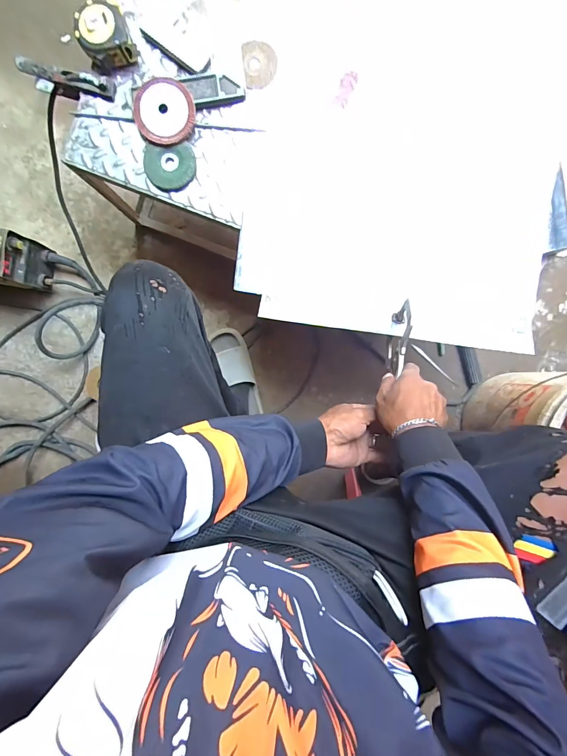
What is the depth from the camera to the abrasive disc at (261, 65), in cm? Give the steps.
Edges: (259, 41), (259, 89)
Physical span parallel to the image plane ≈ 7.8 cm
Span in pixels = 89 - 41 = 48 px
Focal length ≈ 360 px
Distance from the camera = focal length * physical span / span in pixels = 360 * 7.8 / 48 = 58.5 cm
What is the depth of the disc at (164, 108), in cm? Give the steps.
Edges: (164, 77), (164, 146)
Physical span parallel to the image plane ≈ 11.1 cm
Span in pixels = 146 - 77 = 69 px
Distance from the camera = focal length * physical span / span in pixels = 360 * 11.1 / 69 = 57.9 cm
